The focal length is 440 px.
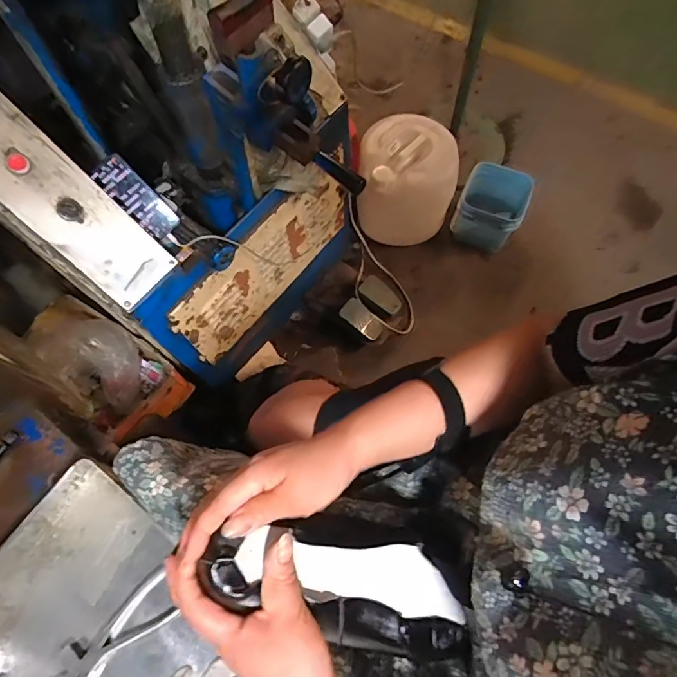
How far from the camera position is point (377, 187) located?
1327mm

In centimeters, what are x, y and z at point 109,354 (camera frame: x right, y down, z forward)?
(-50.7, 3.5, 96.2)

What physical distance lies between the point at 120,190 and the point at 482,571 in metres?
0.831

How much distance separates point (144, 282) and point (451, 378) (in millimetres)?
607

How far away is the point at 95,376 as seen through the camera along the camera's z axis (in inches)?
43.96

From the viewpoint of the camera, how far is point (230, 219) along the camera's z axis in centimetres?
98.8

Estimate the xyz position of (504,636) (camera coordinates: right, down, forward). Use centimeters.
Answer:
(10.6, 19.1, 27.9)

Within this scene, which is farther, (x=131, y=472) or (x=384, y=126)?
(x=384, y=126)

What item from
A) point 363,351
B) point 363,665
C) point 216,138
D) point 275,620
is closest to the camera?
point 275,620

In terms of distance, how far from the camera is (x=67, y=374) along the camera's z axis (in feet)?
3.525

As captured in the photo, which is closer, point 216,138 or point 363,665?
point 363,665

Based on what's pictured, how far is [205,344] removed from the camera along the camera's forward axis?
1.041 metres

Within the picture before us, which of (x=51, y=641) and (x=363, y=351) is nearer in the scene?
(x=51, y=641)

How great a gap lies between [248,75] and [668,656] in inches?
25.77

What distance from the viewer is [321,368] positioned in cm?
118.3

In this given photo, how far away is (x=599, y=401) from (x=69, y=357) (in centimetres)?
115.0

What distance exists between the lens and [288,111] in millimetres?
604

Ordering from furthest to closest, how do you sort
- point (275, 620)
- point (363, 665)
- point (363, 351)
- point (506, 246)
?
1. point (506, 246)
2. point (363, 351)
3. point (363, 665)
4. point (275, 620)

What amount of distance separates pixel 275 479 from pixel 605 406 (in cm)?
23.2

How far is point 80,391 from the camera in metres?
1.089

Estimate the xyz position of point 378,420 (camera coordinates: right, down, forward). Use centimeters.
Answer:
(3.4, 6.9, 36.5)

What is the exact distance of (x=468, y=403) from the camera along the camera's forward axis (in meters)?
0.392

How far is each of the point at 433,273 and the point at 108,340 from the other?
3.562 feet
